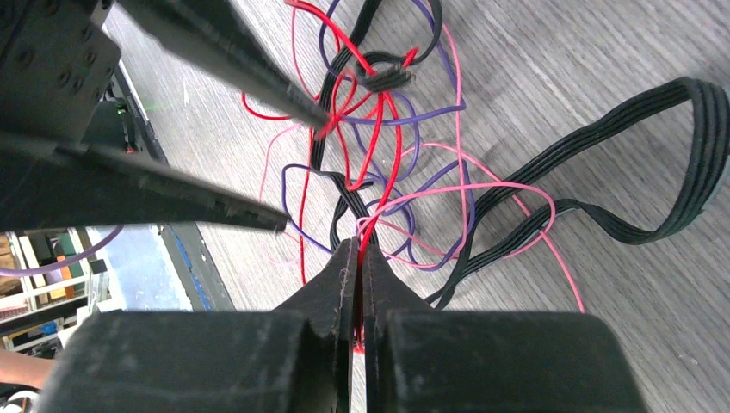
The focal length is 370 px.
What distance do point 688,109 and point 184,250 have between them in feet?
1.462

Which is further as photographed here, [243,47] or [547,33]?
[547,33]

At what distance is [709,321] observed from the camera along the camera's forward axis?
0.374 ft

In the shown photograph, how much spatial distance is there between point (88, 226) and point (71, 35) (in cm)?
5.9

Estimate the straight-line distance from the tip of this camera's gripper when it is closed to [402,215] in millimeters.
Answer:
47

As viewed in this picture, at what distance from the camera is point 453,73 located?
155mm

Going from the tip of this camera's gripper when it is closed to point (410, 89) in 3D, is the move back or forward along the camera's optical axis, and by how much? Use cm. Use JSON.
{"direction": "forward", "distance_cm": 2.2}

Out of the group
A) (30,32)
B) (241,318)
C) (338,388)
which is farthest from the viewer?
(30,32)

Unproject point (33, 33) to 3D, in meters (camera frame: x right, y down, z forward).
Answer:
(-0.084, -0.044, 0.093)

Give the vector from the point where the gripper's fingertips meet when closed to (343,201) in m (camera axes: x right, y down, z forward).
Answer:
(-0.010, -0.020, 0.067)

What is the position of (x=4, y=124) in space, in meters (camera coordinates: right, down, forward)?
(-0.093, -0.021, 0.094)

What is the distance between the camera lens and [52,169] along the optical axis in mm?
77

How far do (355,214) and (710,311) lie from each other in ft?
0.471

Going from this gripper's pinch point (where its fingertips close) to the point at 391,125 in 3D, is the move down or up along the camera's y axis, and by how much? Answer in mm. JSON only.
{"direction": "up", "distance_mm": 55}

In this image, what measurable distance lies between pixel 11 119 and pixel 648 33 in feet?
0.587

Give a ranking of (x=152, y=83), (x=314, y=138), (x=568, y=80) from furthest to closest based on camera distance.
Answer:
(x=152, y=83) → (x=314, y=138) → (x=568, y=80)

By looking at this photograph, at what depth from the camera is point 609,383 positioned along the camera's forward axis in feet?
0.101

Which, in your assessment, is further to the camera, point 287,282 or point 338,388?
point 287,282

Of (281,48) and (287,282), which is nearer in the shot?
(281,48)

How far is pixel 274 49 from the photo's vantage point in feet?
0.769

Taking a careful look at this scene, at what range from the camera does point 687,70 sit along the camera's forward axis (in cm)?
10.6

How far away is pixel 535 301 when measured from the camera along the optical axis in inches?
5.97

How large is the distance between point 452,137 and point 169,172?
11.1 cm

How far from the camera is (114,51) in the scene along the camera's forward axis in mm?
130

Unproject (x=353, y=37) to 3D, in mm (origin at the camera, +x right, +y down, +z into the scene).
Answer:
(-7, -84, 182)

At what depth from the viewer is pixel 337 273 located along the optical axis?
0.107 metres

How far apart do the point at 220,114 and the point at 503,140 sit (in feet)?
0.779
